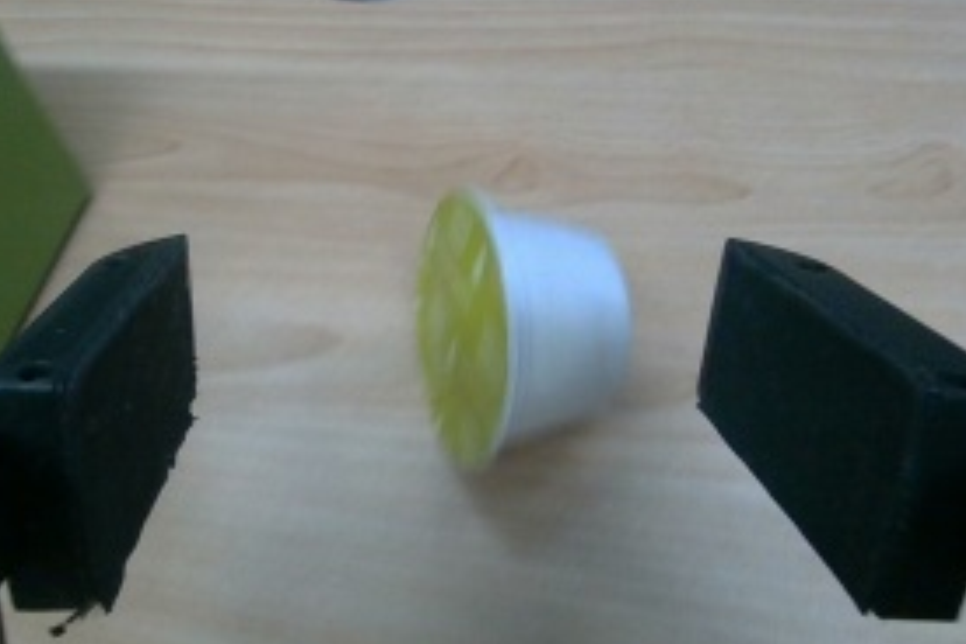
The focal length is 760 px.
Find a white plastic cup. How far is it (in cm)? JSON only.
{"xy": [561, 281], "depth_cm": 13.6}
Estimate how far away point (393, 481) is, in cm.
15.9
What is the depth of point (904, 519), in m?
0.069
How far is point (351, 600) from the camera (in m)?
0.145
